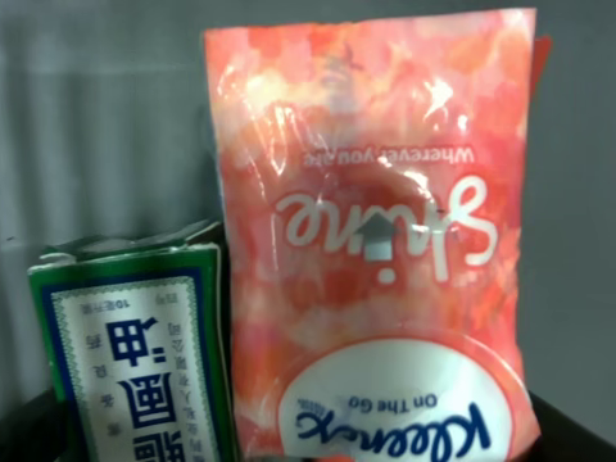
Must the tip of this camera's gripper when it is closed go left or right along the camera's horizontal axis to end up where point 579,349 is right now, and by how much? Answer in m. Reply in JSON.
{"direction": "right", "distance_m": 0.079}

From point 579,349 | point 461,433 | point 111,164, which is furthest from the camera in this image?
point 579,349

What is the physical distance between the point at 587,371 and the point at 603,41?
0.086 m

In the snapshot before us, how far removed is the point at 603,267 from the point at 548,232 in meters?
0.019

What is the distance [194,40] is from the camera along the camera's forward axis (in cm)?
9.5

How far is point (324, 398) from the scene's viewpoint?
0.067 m

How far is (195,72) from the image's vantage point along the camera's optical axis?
96 millimetres

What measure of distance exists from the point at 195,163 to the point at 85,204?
2.7cm

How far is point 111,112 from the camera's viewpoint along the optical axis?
93 millimetres

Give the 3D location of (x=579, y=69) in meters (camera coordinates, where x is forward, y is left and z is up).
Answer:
(0.107, -0.068, 0.040)

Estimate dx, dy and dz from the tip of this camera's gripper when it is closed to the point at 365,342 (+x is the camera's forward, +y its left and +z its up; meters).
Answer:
(-0.027, -0.014, 0.016)

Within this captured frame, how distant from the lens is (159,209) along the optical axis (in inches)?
3.82

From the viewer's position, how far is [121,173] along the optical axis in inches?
3.74

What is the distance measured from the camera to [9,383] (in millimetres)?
97

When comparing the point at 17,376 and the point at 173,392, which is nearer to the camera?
the point at 173,392

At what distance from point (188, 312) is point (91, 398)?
0.073 ft

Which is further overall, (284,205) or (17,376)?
(17,376)

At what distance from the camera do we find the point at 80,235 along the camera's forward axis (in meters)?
0.095

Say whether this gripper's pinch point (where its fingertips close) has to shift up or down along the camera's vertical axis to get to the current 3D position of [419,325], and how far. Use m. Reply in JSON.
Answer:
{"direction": "up", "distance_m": 0.019}

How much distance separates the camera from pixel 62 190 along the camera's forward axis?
94mm

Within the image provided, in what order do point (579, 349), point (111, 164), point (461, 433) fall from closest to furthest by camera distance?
point (461, 433) → point (111, 164) → point (579, 349)

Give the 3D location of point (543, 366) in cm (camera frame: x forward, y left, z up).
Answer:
(11.4, -6.3, -3.7)

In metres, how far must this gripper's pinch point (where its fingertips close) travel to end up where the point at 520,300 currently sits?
0.065

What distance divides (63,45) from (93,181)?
3.1 centimetres

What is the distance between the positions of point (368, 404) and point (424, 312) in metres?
0.017

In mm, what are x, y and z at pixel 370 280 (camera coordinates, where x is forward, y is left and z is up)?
(68, -10, -8)

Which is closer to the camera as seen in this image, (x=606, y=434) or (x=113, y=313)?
(x=113, y=313)
